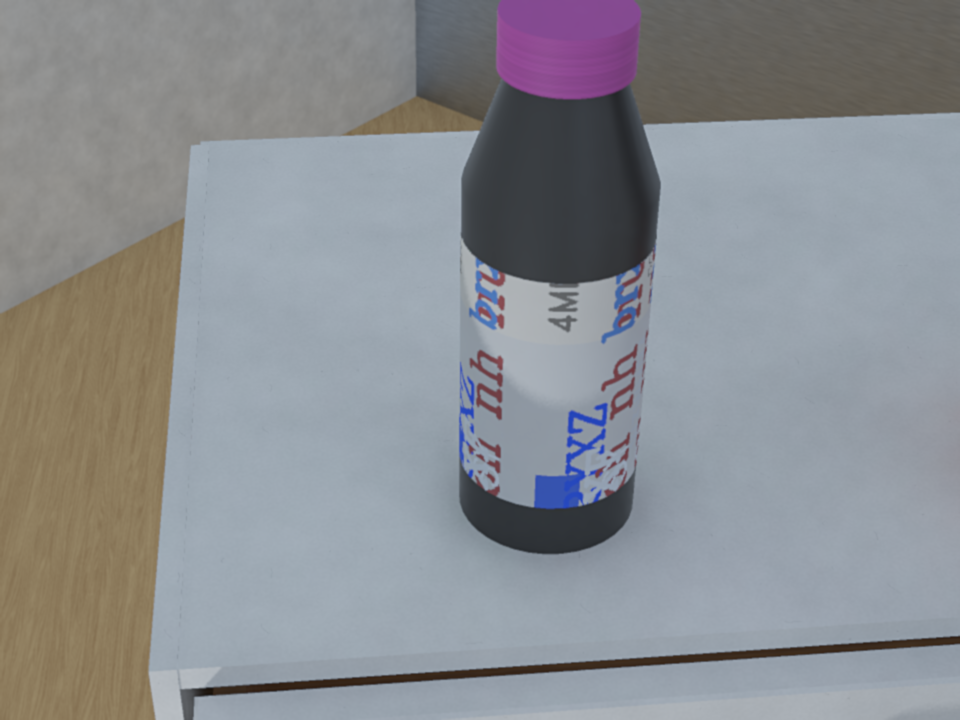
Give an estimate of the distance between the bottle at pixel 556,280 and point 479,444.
~0.055 meters.
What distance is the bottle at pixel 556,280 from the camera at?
~0.354 meters.
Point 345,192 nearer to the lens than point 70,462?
Yes.
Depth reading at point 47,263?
~3.319 meters.
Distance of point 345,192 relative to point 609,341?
~0.198 meters.
